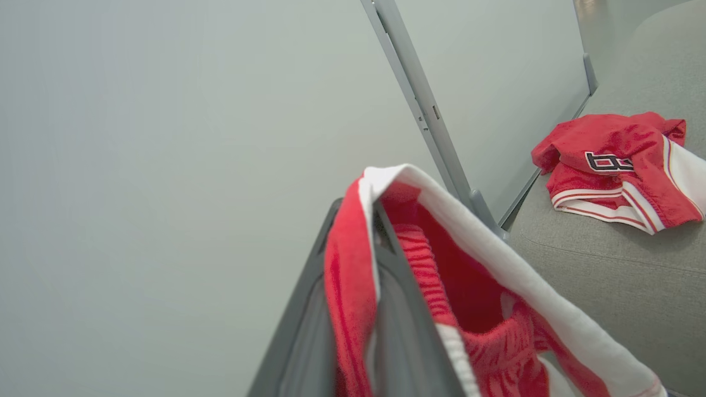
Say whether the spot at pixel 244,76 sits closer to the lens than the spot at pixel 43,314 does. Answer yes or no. No
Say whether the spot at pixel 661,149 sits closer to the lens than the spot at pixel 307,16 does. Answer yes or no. Yes
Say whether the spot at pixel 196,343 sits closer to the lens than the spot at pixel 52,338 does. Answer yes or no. No
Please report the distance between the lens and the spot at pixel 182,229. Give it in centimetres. 43.3 cm
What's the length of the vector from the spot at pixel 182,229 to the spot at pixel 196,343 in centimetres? 17.7 cm
